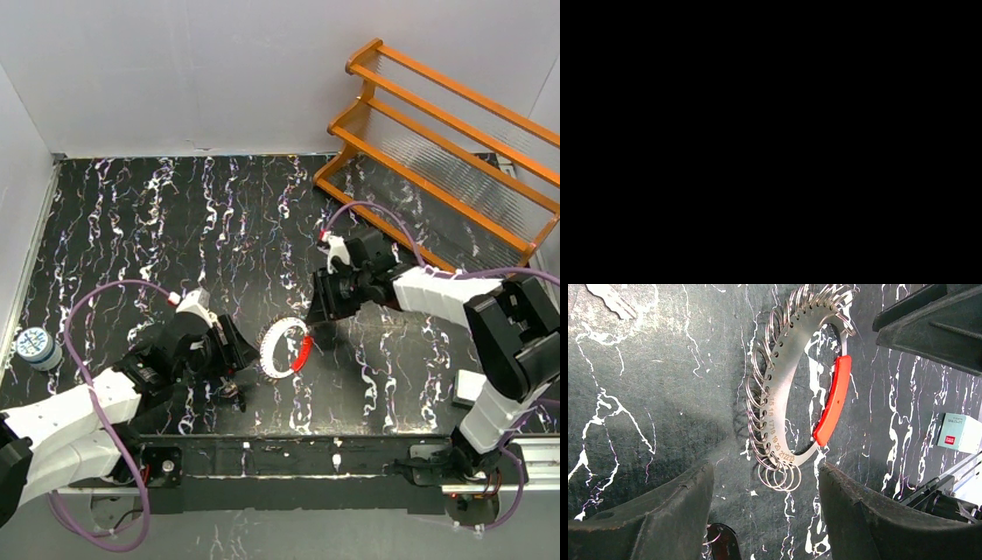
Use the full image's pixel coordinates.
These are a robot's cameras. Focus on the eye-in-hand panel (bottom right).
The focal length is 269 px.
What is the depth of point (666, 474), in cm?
15.3
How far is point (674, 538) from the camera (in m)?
0.087
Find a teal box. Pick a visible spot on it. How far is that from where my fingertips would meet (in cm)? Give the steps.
Where the fingertips would meet: at (764, 467), depth ≈ 14.9 cm
Teal box: at (960, 433), depth ≈ 41.2 cm
Ahead = object depth − fingertip depth = 41.2 − 14.9 = 26.3 cm
Right of the fingertips ≈ 30.0 cm
Down from the fingertips ≈ -2.0 cm
Straight-line distance = √(ahead² + right² + down²) = √(26.3² + 30.0² + (-2.0)²) = 39.9 cm
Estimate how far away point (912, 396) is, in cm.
34.0
